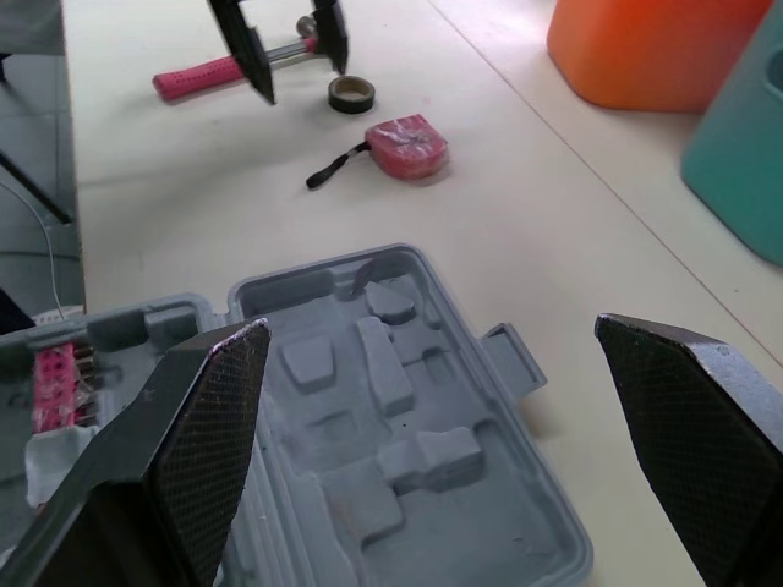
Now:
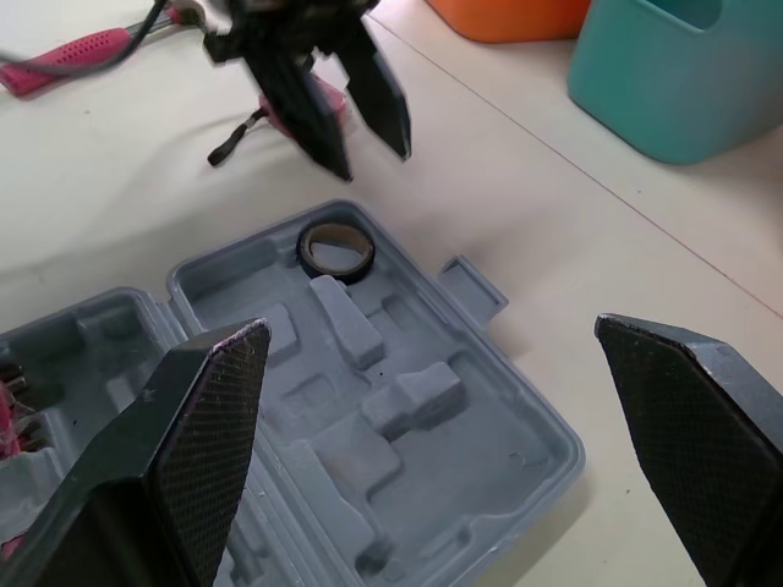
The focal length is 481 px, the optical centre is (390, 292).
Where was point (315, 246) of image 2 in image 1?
[370, 285]
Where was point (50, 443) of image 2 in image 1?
[99, 422]
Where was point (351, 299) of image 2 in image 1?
[392, 344]
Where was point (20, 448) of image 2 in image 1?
[74, 421]
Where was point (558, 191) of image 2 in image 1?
[635, 269]
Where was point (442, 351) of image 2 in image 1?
[470, 416]
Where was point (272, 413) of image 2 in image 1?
[292, 440]
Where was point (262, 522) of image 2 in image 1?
[256, 546]
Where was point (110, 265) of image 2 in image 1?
[188, 268]
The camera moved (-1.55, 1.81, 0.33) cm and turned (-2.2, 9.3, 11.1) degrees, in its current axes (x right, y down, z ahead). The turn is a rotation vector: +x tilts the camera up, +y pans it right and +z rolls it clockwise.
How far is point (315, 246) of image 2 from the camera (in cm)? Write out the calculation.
Same point in image 1: (370, 285)
Lens distortion: small
With the camera's turn undone = (370, 285) rotated by (2.2, -9.3, -11.1) degrees = (288, 278)
Shift in y = 278 - 246 = 32 px
Pixels from centre = 278 - 292 = -14 px
Depth = (focal length * move down - pixels from centre * move ahead) / shift = (481 * 1.81 - (-14) * 0.33) / 32 = (870.61 - (-4.62)) / 32 = 875.23 / 32 = 27.4 cm
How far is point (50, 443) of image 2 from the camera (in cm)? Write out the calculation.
Same point in image 1: (99, 422)
Lens distortion: small
With the camera's turn undone = (99, 422) rotated by (2.2, -9.3, -11.1) degrees = (19, 483)
Shift in y = 483 - 443 = 40 px
Pixels from centre = 483 - 292 = 191 px
Depth = (focal length * move down - pixels from centre * move ahead) / shift = (481 * 1.81 - 191 * 0.33) / 40 = (870.61 - 63.03) / 40 = 807.58 / 40 = 20.2 cm
